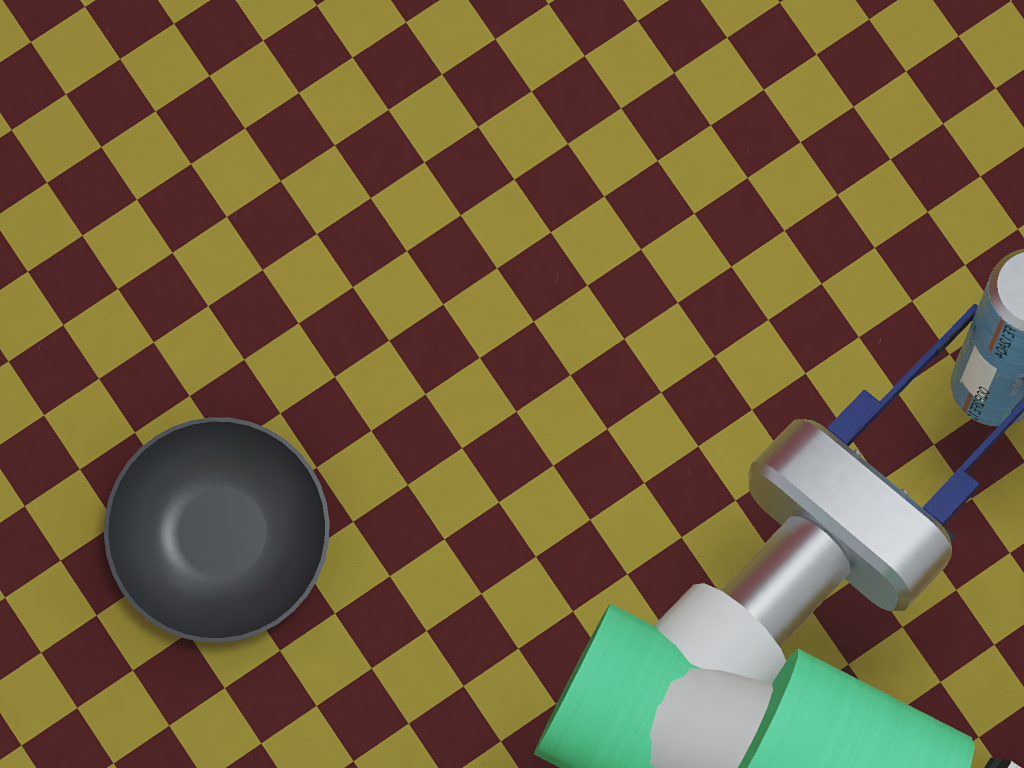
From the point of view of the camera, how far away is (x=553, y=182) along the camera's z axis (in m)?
1.836

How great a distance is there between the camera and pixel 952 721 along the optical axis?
5.887 feet

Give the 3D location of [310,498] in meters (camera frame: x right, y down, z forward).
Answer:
(-0.141, 0.080, 1.786)

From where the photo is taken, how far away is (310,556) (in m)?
1.783

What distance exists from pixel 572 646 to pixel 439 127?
0.383 meters

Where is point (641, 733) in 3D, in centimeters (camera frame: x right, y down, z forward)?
(6.7, 18.0, 132.2)

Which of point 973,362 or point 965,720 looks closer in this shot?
point 973,362

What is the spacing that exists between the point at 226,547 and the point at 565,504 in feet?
0.789

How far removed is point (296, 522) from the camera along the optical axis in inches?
70.74

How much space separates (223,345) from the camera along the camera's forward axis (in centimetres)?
182.1

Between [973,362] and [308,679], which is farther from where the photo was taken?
[308,679]

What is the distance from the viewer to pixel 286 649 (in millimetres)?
1797

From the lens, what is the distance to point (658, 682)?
1.329m

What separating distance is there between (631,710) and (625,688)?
0.012m

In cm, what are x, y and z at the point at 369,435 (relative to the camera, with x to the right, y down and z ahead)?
(-10.1, 3.6, 181.5)

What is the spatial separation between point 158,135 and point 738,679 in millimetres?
717

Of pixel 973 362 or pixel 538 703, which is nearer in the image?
pixel 973 362

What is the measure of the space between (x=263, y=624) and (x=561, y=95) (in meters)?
0.434

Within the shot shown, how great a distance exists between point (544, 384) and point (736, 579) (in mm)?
457

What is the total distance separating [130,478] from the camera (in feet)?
5.839

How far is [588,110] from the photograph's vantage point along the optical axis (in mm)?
1842
